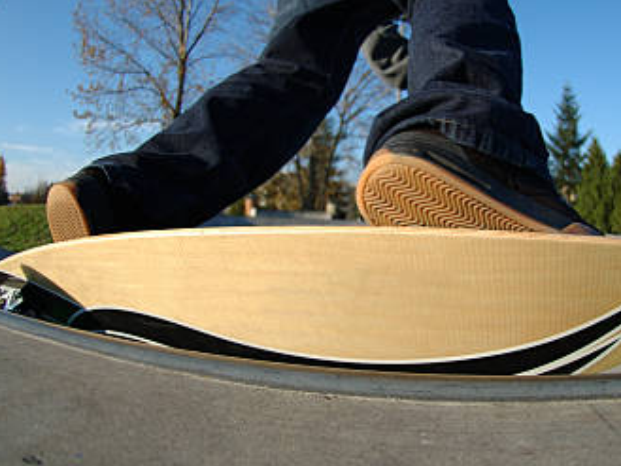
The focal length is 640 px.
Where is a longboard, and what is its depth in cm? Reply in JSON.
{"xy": [361, 295], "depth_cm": 62.9}
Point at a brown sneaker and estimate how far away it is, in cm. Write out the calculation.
Location: (457, 189)
Edges: (363, 172), (601, 233)
Size in pixels = √((601 − 363)² + (233 − 172)²) = 246 px
True size ≈ 27.7 cm
Depth = focal length × true size / size in pixels = 640 × 27.7 / 246 = 72.1 cm
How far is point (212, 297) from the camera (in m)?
0.70
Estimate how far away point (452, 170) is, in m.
0.71
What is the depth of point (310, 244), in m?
0.63
